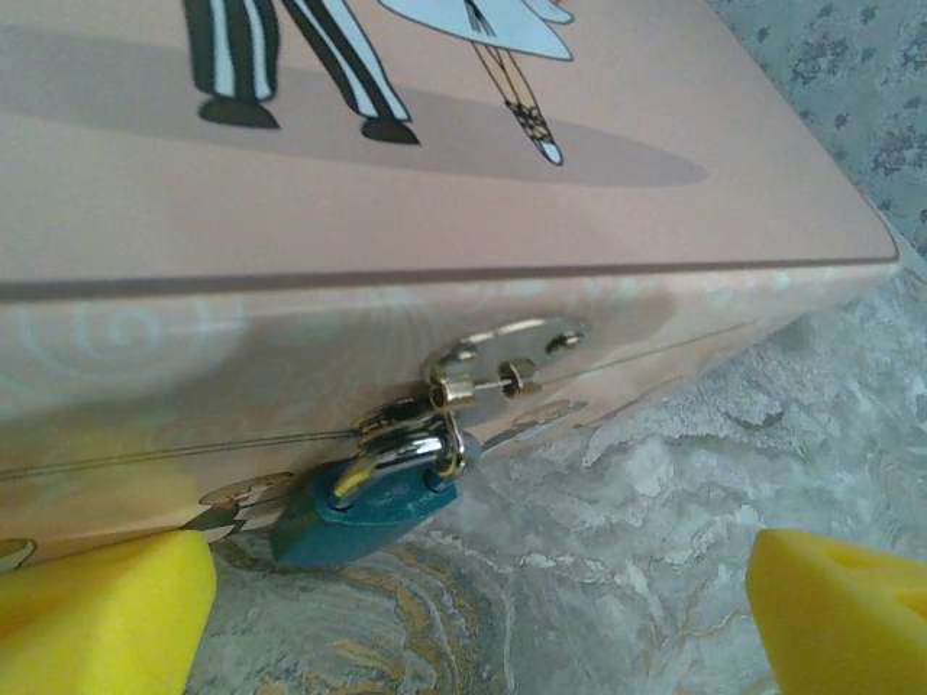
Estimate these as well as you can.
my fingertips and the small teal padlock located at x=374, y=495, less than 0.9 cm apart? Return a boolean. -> false
